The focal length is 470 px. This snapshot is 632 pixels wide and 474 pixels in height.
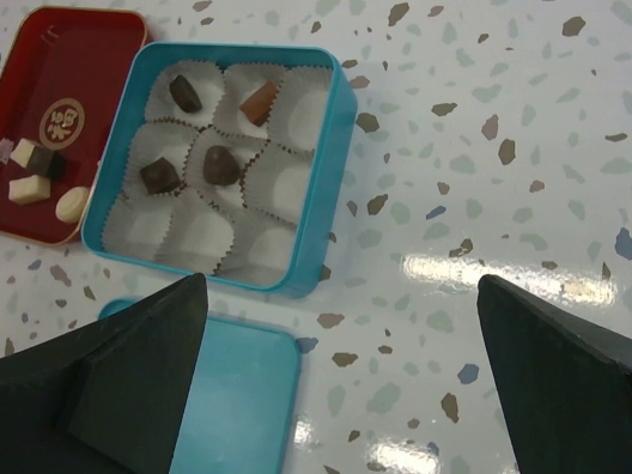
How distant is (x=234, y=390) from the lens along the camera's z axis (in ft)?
1.219

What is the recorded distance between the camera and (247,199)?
14.61 inches

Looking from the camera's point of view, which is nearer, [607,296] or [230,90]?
[607,296]

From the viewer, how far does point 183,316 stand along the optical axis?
13.1 centimetres

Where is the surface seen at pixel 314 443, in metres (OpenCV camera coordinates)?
(-0.001, 0.150, 0.344)

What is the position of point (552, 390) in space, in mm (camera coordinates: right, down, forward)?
(49, 32, 94)

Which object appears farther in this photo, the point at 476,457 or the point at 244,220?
the point at 244,220

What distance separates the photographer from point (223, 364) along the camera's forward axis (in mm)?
379

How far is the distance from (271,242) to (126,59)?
25.8cm

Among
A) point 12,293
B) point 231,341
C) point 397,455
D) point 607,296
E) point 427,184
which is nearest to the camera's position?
point 607,296

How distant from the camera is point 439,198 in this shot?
351mm

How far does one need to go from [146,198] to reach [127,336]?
0.336m

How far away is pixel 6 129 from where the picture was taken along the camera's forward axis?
50.9cm

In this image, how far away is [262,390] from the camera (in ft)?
1.193

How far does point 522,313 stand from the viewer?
111mm

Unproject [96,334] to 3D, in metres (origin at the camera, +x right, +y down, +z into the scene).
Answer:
(-0.044, 0.020, 0.098)

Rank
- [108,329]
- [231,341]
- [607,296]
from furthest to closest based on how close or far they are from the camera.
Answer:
[231,341] → [607,296] → [108,329]

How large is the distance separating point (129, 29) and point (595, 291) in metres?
0.485

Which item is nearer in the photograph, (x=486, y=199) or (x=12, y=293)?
(x=486, y=199)

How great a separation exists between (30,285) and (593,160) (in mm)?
496

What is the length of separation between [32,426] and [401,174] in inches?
12.71

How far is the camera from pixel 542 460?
0.099 metres

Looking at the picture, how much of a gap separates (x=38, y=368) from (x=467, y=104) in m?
0.348
